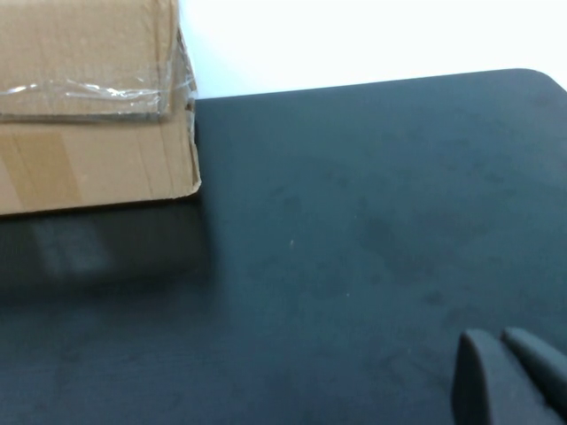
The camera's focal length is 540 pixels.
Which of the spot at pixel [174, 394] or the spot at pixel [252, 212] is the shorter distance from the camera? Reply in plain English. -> The spot at pixel [174, 394] is closer.
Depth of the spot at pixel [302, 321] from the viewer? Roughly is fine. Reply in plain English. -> Its depth is about 378 mm.
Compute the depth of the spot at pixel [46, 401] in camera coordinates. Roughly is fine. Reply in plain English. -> The camera is 337 mm from the spot at pixel [46, 401].
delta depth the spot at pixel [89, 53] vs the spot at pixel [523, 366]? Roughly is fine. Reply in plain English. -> Depth difference is 271 mm.
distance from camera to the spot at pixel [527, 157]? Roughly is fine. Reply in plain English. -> It's 525 mm away.
